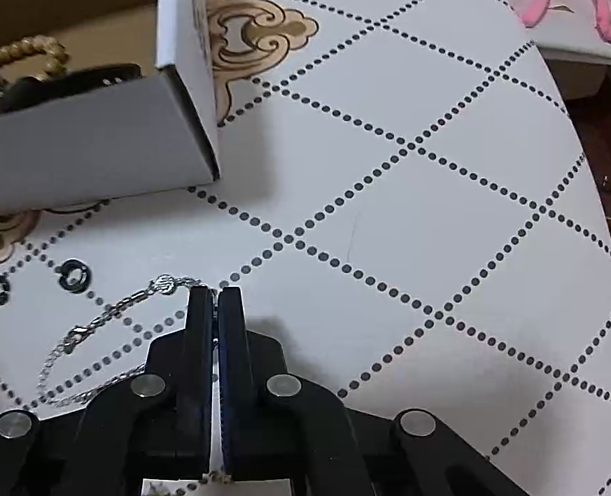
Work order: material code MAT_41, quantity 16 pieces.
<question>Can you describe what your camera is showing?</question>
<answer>A black gripper is over a silver chain on a white table with a dotted diamond pattern, next to an open box with a beaded item inside.</answer>
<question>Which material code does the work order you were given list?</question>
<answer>MAT_41</answer>
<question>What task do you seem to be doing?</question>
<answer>I seem to be picking up a silver chain bracelet from the table.</answer>
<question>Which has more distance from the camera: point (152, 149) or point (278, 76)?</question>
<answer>Point (278, 76).</answer>
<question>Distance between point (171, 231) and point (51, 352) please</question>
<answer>6.9 cm.</answer>
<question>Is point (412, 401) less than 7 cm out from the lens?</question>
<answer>No.</answer>
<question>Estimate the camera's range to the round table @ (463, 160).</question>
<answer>16.5 cm.</answer>
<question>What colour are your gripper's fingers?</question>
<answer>Black</answer>
